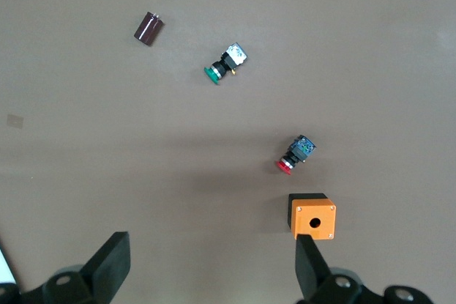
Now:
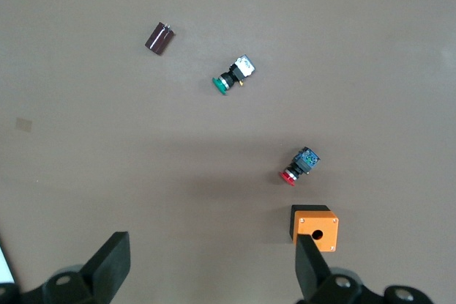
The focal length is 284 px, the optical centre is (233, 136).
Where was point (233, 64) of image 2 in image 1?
[225, 52]
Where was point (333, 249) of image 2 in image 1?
[331, 237]
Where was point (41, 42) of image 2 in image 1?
[28, 36]
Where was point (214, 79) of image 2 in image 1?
[206, 68]
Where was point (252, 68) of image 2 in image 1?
[244, 56]
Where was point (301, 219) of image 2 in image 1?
[298, 207]
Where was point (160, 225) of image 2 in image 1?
[157, 218]
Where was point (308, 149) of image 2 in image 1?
[304, 137]
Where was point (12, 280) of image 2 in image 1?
[12, 280]
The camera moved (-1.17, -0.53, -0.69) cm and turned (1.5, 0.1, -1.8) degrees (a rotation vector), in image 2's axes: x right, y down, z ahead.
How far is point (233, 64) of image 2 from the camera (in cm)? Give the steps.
Same point in image 1: (225, 52)
Lens distortion: small
Without the rotation = (225, 52) rotated by (-1.5, -0.1, 1.8) degrees = (227, 60)
Disparity in x = 227 − 233 = -6 px, too small to triangulate
Estimated depth ≈ 52.3 cm
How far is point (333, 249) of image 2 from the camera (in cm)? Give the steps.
Same point in image 1: (331, 237)
Lens distortion: small
Without the rotation = (331, 237) rotated by (-1.5, -0.1, 1.8) degrees = (328, 248)
Disparity in x = 328 − 333 = -5 px, too small to triangulate
Estimated depth ≈ 55.1 cm
